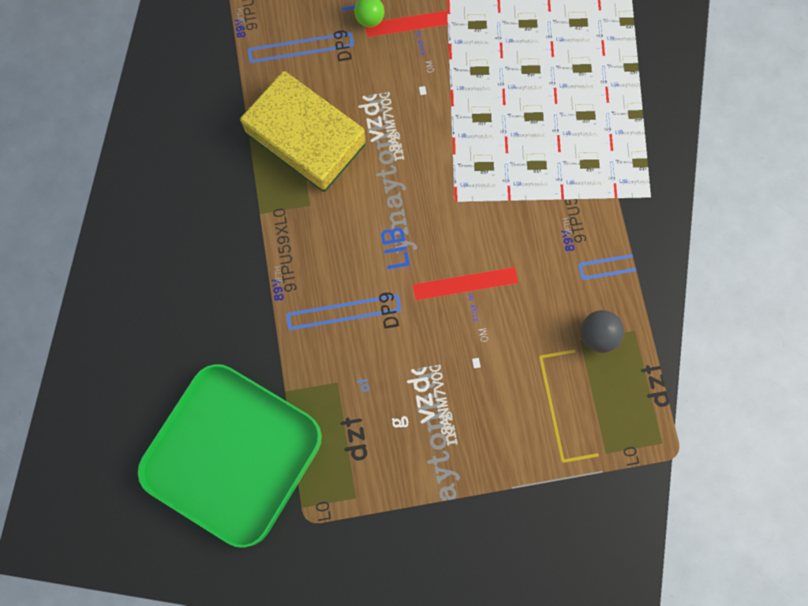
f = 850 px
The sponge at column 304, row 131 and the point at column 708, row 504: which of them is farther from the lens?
Looks like the point at column 708, row 504.
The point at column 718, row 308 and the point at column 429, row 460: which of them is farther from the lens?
Looks like the point at column 718, row 308.
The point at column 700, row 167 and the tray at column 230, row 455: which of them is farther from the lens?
Looks like the point at column 700, row 167.
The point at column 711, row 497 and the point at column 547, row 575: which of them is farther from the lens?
Looks like the point at column 711, row 497.
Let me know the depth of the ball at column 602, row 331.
The camera is 83.1cm from the ball at column 602, row 331.
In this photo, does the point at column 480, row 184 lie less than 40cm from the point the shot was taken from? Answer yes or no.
no
